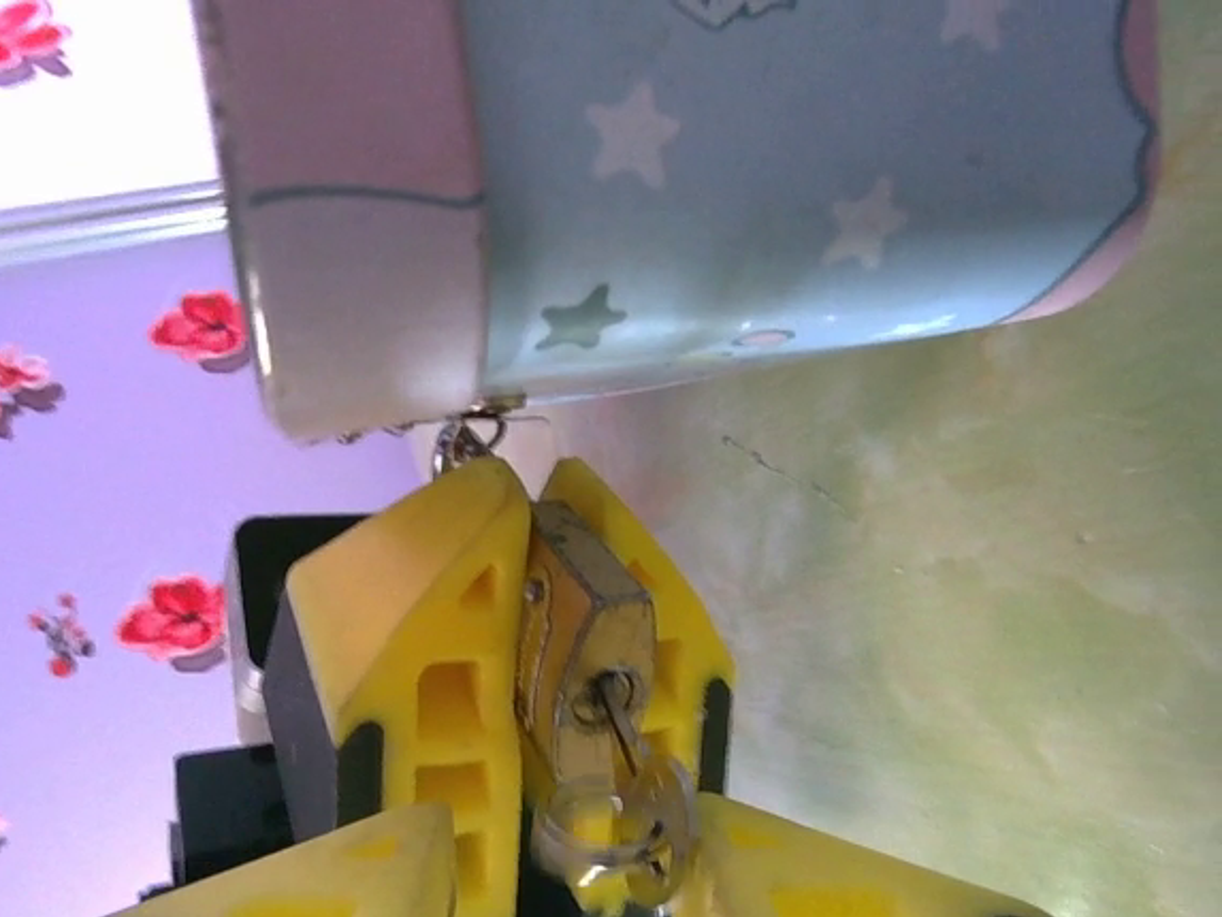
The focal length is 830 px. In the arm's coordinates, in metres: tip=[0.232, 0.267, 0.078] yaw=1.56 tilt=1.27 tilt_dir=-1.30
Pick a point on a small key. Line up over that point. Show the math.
Small key: at (628, 751)
Going straight down, the gripper lands at: (1047, 679)
Offset right in the picture ≈ -0.007 m
Offset up in the picture ≈ 0.001 m
Picture right, in the arm's axes = (cos(yaw), sin(yaw)) = (cos(1.56), sin(1.56)) = (0.011, 1.000)
Picture up, in the arm's axes = (-sin(yaw), cos(yaw)) = (-1.000, 0.011)
Move = offset right * picture right + offset up * picture up = -0.007 * (0.011, 1.000) + 0.001 * (-1.000, 0.011) = (-0.001, -0.007) m
Target = tip + move = (0.232, 0.267) + (-0.001, -0.007) = (0.231, 0.260) m
Length of the move = sqrt((-0.001)^2 + (-0.007)^2) = 0.007 m
Lined up to begin with (within 0.02 m)? 0.007 < 0.02, so yes
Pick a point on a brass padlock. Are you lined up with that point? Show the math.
Brass padlock: at (589, 623)
Going straight down, the gripper lands at: (1047, 679)
Offset right in the picture ≈ -0.016 m
Offset up in the picture ≈ 0.015 m
Picture right, in the arm's axes = (cos(yaw), sin(yaw)) = (cos(1.56), sin(1.56)) = (0.011, 1.000)
Picture up, in the arm's axes = (-sin(yaw), cos(yaw)) = (-1.000, 0.011)
Move = offset right * picture right + offset up * picture up = -0.016 * (0.011, 1.000) + 0.015 * (-1.000, 0.011) = (-0.015, -0.016) m
Target = tip + move = (0.232, 0.267) + (-0.015, -0.016) = (0.217, 0.251) m
Length of the move = sqrt((-0.015)^2 + (-0.016)^2) = 0.022 m
Lined up (within 0.02 m)? 0.022 >= 0.02, so no
